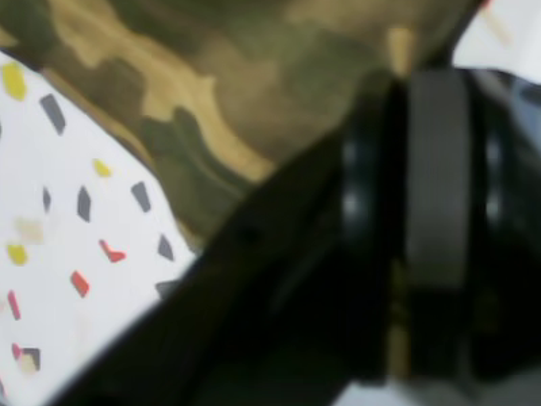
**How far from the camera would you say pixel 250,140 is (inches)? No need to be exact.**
About 6 inches from the camera.

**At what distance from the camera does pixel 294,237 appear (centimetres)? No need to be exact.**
9 centimetres from the camera.

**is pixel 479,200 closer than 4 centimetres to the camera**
no

